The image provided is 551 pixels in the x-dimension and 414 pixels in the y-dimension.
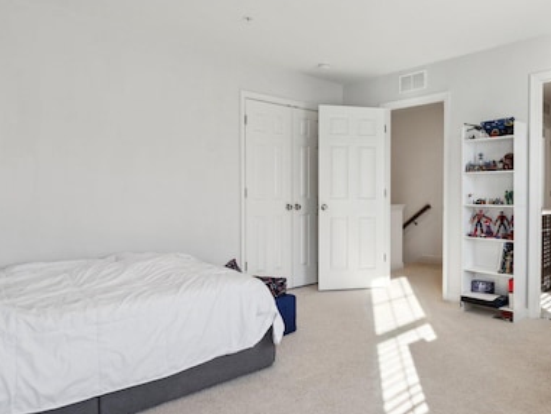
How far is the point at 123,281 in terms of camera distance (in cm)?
280

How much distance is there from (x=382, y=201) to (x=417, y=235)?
2.29 meters

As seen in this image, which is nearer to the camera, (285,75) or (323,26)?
(323,26)

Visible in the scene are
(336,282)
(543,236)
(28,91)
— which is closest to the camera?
(28,91)

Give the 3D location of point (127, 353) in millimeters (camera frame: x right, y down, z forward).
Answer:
(-717, 737, 2265)

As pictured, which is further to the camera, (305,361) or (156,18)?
(156,18)

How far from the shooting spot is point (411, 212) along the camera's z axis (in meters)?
6.83

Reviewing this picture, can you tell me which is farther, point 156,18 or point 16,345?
point 156,18

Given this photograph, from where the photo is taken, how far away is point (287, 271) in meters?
4.82

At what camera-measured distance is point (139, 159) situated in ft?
12.6

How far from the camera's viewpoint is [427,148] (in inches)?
258

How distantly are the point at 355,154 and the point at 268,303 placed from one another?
8.39ft

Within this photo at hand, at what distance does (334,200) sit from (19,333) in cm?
330

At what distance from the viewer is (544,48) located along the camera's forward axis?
333cm

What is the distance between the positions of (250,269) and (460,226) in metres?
2.21

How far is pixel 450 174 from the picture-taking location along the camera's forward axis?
4.12 m

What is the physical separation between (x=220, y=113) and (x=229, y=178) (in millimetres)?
649

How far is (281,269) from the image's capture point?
188 inches

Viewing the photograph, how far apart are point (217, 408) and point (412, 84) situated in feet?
12.2

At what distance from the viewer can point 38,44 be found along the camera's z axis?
133 inches

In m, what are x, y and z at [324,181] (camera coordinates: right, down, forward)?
(0.59, -0.29, 4.71)

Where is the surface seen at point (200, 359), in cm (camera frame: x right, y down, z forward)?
(-40, 86, 247)

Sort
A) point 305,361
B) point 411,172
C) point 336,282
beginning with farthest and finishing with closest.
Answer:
point 411,172 → point 336,282 → point 305,361
